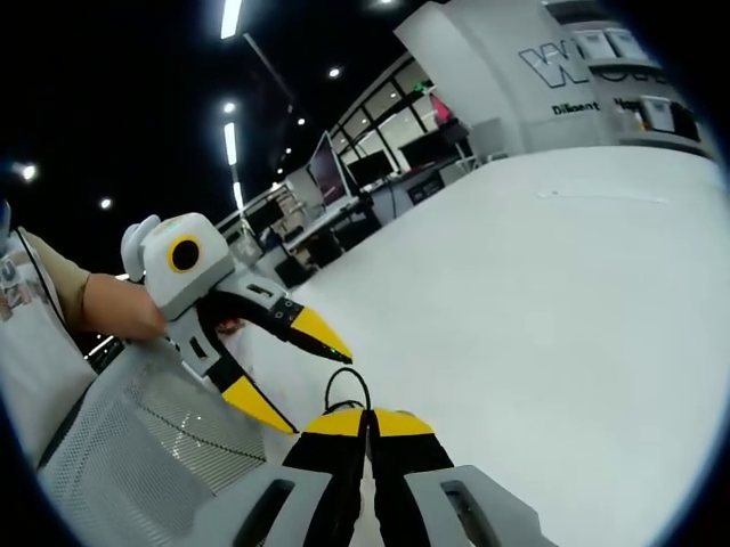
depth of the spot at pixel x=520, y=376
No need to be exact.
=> 5 in
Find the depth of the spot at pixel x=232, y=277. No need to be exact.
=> 7 in
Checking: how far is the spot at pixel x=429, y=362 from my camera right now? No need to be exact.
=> 8 in
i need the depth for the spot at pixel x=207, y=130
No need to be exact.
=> 73 in
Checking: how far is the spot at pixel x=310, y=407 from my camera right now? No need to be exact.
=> 9 in
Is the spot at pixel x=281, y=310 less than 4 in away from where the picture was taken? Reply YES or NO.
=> NO
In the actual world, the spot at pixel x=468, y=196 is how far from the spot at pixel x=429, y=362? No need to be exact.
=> 21 in
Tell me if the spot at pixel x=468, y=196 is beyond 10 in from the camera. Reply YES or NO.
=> YES
